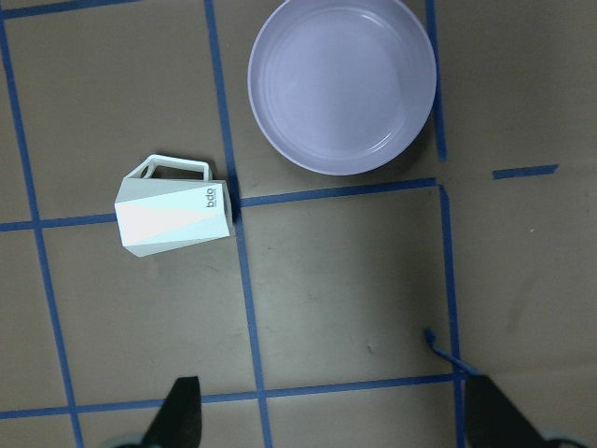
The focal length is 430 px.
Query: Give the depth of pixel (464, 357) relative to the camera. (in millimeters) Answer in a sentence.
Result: Relative to the camera, pixel (464, 357) sits at a depth of 520 mm.
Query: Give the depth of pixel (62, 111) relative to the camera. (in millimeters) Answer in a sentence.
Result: Relative to the camera, pixel (62, 111) sits at a depth of 495 mm.
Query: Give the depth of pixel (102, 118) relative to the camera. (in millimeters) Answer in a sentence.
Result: Relative to the camera, pixel (102, 118) sits at a depth of 495 mm.
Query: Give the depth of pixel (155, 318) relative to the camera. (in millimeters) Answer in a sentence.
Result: Relative to the camera, pixel (155, 318) sits at a depth of 525 mm.
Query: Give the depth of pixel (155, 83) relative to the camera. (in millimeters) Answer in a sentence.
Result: Relative to the camera, pixel (155, 83) sits at a depth of 488 mm.
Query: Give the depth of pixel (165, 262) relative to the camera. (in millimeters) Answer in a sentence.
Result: Relative to the camera, pixel (165, 262) sits at a depth of 515 mm.
